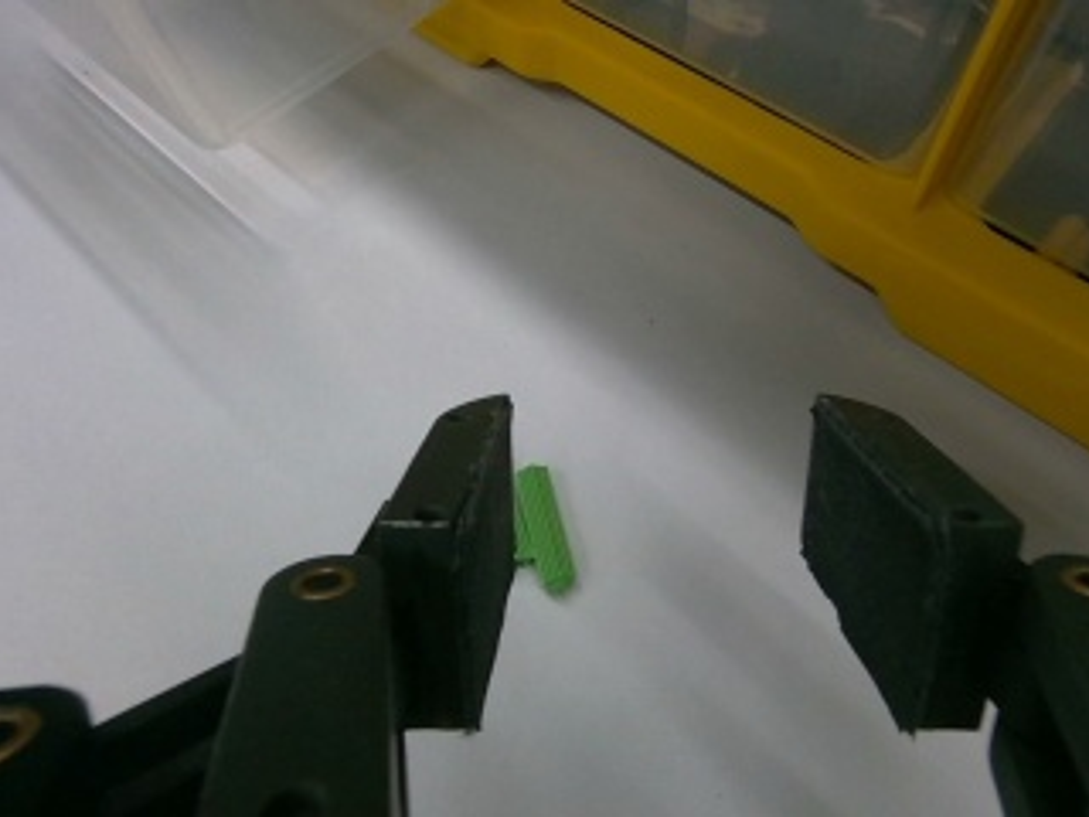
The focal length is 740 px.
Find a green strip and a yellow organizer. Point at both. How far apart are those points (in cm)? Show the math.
Green strip: at (542, 553), depth ≈ 14.0 cm
Yellow organizer: at (1015, 250), depth ≈ 14.4 cm
Gap in the image plane ≈ 10.9 cm
Depth gap = 14.4 - 14.0 = 0.4 cm
Total distance = √(gap in the image plane² + depth gap²) = √(10.9² + 0.4²) = 10.9 cm
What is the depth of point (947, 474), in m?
0.080
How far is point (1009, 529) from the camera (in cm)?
7.0
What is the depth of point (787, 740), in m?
0.124
